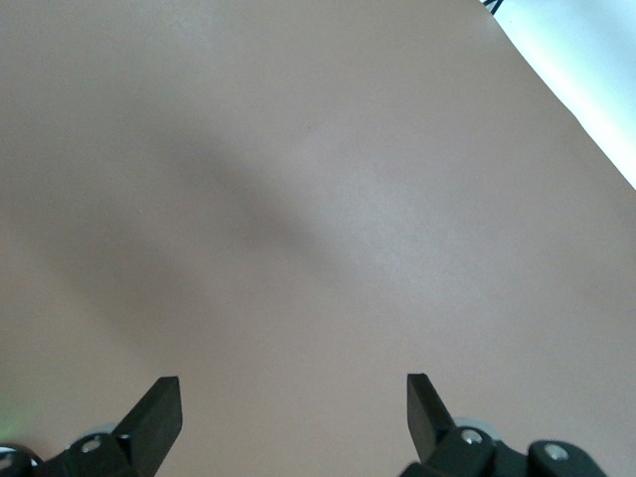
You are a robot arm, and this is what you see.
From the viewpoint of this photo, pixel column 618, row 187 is 53.6 cm away.
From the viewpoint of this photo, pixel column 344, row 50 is 53.6 cm away.
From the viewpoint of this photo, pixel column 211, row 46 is 54.2 cm away.
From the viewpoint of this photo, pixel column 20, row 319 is 58.7 cm away.
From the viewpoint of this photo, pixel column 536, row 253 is 55.0 cm away.
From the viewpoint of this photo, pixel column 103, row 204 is 57.0 cm away.
